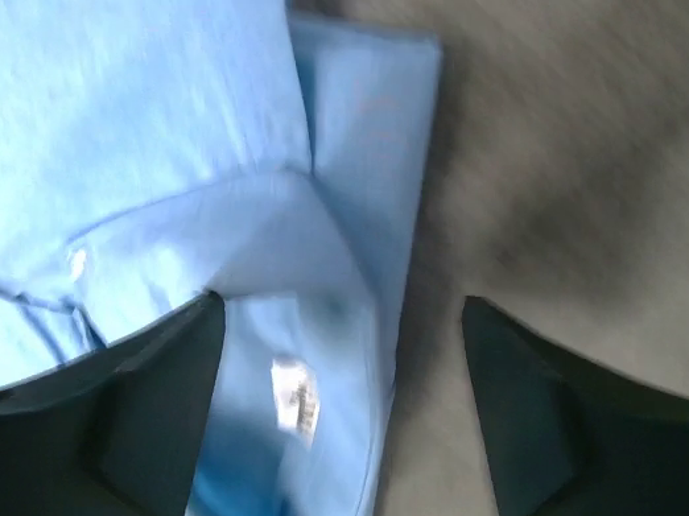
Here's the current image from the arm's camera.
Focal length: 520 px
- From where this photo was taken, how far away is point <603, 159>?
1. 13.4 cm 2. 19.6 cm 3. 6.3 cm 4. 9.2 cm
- 1
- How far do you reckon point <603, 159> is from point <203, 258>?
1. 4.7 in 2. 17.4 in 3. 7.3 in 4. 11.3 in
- 1
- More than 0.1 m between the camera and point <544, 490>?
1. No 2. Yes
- 1
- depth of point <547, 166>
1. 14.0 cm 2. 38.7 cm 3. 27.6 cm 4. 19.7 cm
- 1
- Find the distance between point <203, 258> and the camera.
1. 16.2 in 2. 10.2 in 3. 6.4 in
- 3
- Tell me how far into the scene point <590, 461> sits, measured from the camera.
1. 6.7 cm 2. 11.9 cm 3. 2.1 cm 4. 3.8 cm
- 1
